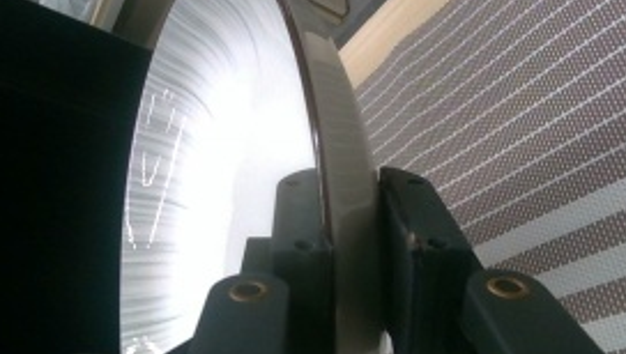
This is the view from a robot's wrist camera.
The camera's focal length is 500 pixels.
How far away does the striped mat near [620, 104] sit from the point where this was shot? 0.196 m.
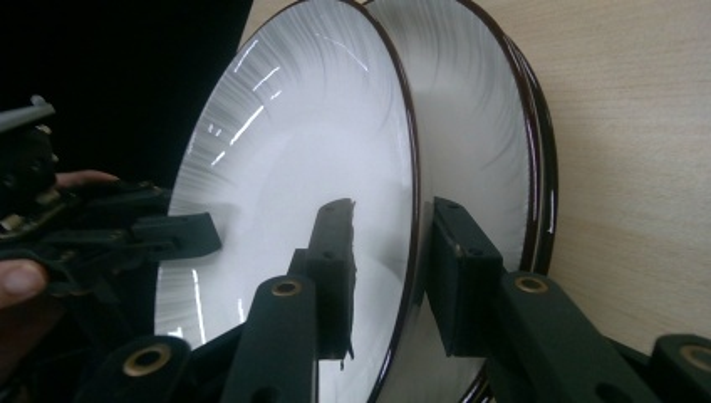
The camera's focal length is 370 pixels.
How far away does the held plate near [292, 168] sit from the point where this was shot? 0.191 m.
